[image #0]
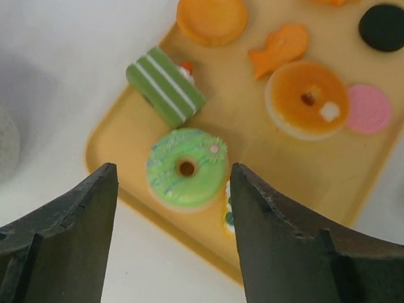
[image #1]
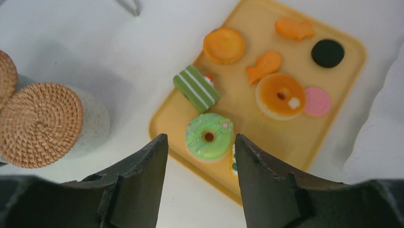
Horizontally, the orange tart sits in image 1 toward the right.
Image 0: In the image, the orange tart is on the right.
